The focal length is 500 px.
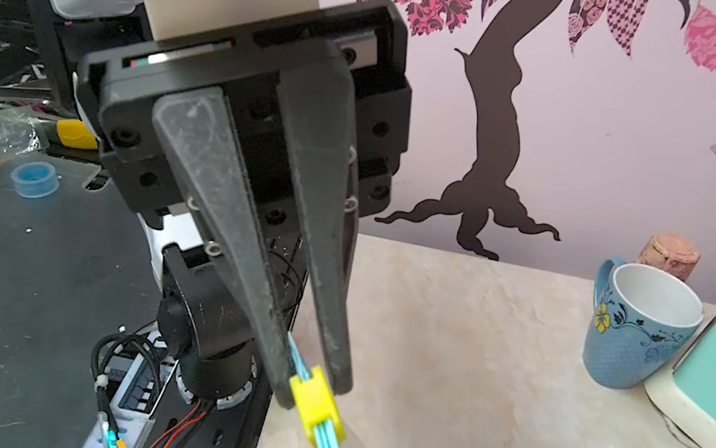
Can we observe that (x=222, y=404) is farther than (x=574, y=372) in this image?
No

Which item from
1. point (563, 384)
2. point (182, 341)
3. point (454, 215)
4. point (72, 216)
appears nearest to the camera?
point (182, 341)

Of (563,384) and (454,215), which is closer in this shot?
(563,384)

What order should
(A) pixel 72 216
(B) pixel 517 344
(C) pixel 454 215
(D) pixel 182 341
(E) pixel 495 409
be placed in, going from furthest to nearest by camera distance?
(C) pixel 454 215, (A) pixel 72 216, (B) pixel 517 344, (E) pixel 495 409, (D) pixel 182 341

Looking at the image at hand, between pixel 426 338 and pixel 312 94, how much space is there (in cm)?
42.3

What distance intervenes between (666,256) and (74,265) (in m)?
0.625

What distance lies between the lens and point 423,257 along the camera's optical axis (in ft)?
2.093

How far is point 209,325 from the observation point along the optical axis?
1.108 feet

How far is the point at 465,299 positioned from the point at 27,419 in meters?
0.451

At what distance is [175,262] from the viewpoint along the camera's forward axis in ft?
1.143

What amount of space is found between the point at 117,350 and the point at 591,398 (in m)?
0.470

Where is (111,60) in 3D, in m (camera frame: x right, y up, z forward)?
(-0.072, 0.044, 0.149)

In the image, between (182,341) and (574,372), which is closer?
(182,341)

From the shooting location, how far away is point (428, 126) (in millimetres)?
641

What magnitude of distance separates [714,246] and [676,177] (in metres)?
0.119

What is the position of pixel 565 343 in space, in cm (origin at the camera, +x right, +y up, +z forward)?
(23.1, -12.5, 54.9)

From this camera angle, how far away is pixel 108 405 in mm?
408

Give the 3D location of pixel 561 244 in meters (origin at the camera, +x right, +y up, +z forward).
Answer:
(0.280, -0.028, 0.695)

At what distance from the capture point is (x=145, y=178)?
163 mm

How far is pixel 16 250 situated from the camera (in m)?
0.546

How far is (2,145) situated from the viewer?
2.082 ft

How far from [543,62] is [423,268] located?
256 mm

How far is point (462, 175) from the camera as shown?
0.669 m
